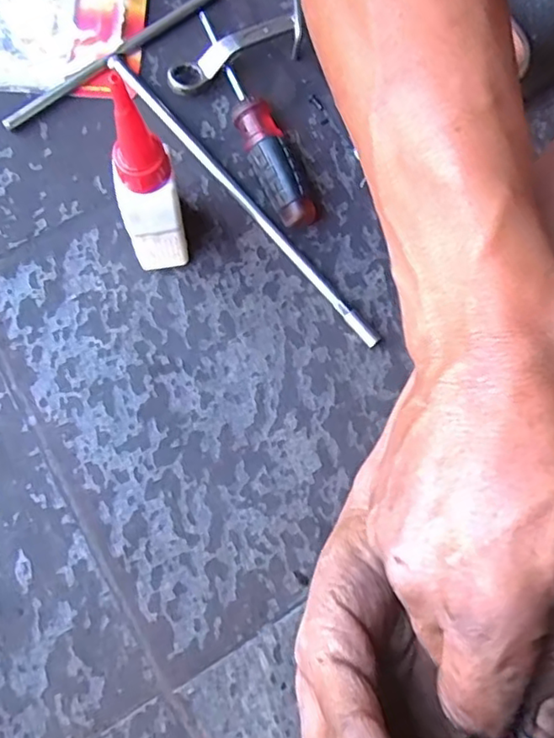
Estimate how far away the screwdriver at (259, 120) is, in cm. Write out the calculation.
Edges: (202, 14), (309, 225)
Actual size across the line of sight ~ 17.6 cm
Apparent size = sqrt((309 - 202)**2 + (225 - 14)**2) = 237 px
Focal length ~ 620 px
Depth = focal length * actual size / apparent size = 620 * 17.6 / 237 = 46.0 cm
